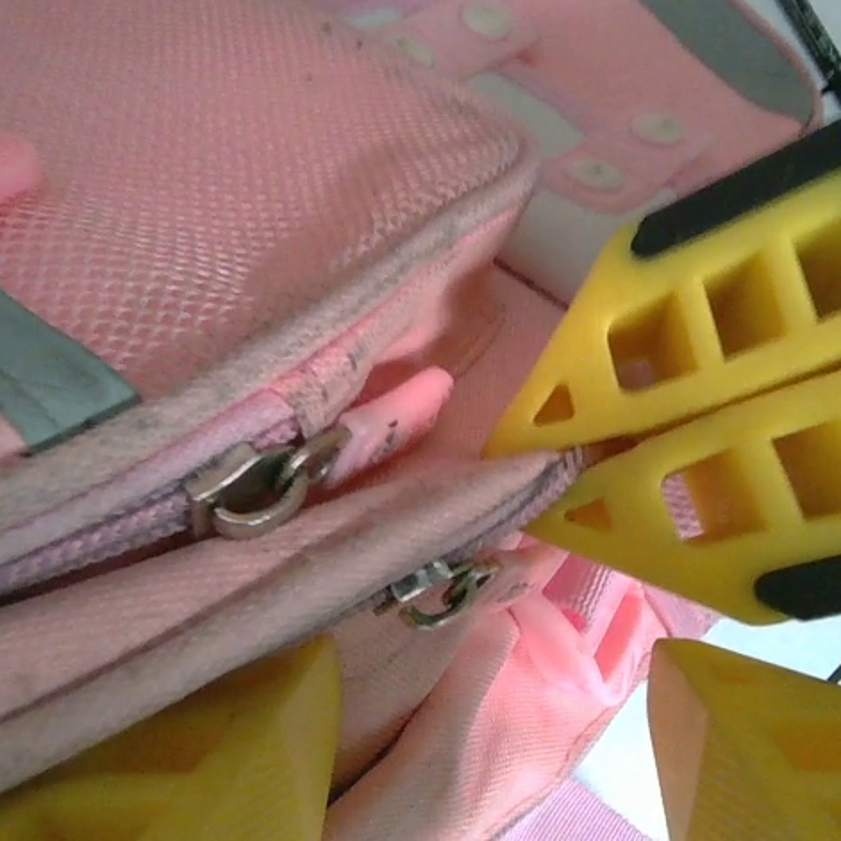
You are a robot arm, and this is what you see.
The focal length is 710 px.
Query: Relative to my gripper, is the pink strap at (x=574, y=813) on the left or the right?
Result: right
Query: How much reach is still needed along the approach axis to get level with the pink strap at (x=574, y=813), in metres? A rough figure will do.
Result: 0.07 metres
